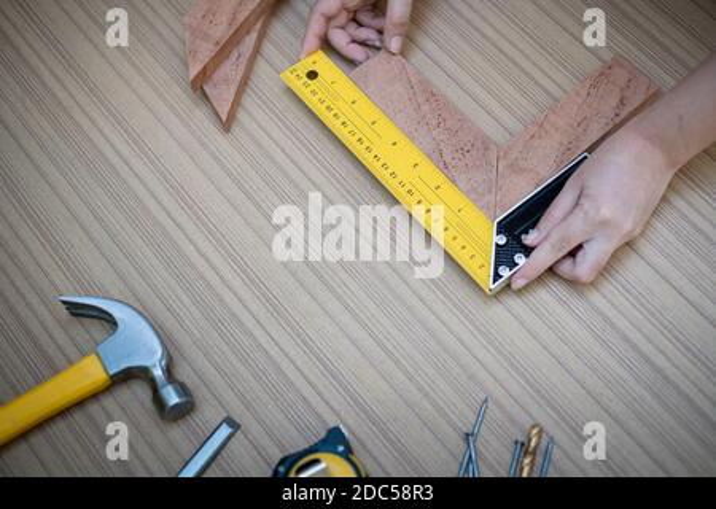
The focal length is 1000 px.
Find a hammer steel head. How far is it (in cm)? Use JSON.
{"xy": [134, 352], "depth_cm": 82.4}
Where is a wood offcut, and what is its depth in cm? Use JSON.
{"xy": [234, 75], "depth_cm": 94.5}
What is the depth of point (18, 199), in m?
0.911
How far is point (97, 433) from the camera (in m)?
0.823
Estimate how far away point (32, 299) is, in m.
0.870
